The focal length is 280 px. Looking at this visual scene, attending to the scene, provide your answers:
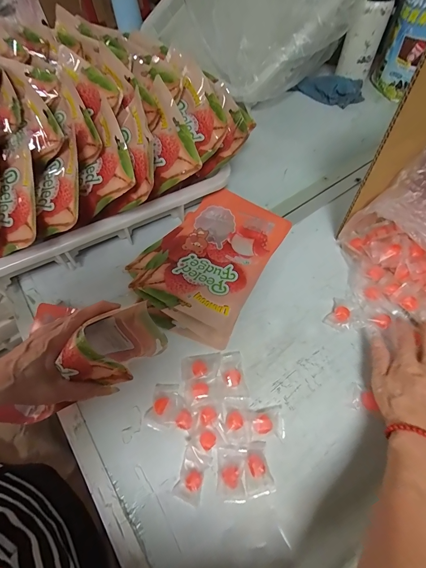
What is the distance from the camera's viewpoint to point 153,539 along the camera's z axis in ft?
1.013

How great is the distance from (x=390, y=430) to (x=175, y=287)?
1.035 ft

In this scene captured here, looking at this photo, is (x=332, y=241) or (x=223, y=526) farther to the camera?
(x=332, y=241)

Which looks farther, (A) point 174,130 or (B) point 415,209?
(A) point 174,130

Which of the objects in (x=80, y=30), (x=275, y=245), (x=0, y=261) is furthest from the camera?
(x=80, y=30)

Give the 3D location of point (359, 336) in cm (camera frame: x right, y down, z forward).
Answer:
(20.9, 7.5, 40.7)

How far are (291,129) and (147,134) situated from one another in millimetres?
418

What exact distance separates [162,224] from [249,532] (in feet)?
1.482

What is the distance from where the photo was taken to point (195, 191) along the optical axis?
47.0 cm

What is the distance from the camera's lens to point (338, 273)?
0.459 m

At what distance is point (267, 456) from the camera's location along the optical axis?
1.117 feet

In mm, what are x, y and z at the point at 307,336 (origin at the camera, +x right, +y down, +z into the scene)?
(137, 75, 410)

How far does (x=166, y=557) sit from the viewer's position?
0.988ft

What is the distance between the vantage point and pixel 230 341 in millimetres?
408

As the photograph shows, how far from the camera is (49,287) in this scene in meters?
0.472

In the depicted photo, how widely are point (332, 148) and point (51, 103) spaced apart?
1.788ft

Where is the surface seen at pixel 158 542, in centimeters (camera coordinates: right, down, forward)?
(-5.8, 28.0, 30.8)

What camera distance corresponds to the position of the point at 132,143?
408mm

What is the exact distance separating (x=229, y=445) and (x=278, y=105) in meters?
0.752

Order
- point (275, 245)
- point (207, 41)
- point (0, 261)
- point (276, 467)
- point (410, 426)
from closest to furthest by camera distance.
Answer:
1. point (410, 426)
2. point (276, 467)
3. point (0, 261)
4. point (275, 245)
5. point (207, 41)

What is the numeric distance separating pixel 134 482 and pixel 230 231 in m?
0.380

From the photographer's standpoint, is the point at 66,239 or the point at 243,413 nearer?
the point at 243,413

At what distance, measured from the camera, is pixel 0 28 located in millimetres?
546
